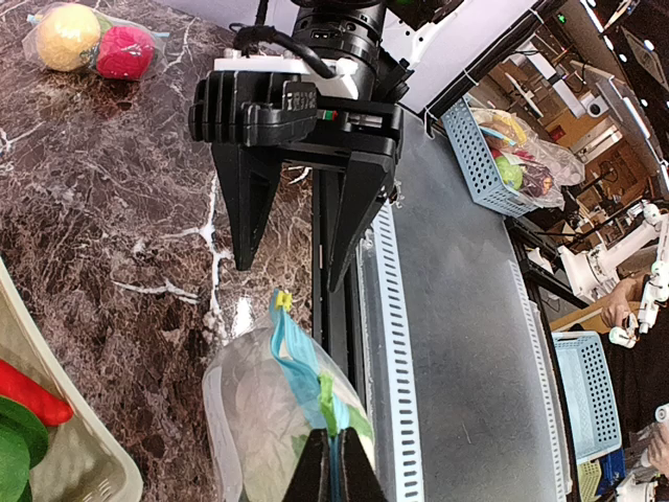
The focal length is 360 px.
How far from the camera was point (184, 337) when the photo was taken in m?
0.258

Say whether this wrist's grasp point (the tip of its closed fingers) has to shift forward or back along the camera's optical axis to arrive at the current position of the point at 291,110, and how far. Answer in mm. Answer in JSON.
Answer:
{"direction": "forward", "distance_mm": 18}

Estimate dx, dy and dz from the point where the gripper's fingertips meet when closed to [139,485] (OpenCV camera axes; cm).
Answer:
(-8.8, 5.4, 3.4)

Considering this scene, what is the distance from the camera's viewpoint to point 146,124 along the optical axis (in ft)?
1.086

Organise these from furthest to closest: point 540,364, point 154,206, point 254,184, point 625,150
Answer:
point 625,150 > point 540,364 > point 154,206 > point 254,184

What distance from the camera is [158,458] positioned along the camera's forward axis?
201 mm

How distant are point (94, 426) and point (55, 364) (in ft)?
0.113

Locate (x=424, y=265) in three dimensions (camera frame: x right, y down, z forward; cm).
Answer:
(13.5, 1.7, 47.6)

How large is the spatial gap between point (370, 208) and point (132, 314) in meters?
0.192

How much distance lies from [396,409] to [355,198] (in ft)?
0.812

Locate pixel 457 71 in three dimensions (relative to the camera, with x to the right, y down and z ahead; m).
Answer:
(0.279, -0.382, 0.659)

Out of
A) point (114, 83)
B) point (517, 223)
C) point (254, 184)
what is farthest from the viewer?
point (517, 223)

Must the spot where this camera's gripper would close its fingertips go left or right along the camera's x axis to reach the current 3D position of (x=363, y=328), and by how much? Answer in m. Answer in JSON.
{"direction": "right", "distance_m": 0.036}

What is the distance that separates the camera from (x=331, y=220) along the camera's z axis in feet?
1.379

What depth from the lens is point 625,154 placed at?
3.428 metres

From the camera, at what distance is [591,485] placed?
89.5cm

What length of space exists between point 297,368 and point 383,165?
0.333ft

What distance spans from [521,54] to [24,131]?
0.814 m

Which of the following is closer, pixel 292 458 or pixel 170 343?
pixel 292 458

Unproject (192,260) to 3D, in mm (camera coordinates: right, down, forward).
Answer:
(-114, 7, 294)

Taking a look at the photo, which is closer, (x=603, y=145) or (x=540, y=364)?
(x=540, y=364)

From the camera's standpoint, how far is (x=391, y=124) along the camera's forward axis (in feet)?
0.560

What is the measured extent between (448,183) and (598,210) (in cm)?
484.5

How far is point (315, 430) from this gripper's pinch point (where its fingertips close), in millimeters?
10

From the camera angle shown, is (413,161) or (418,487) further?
(413,161)

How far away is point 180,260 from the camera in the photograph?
28.7cm

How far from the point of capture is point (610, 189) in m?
3.766
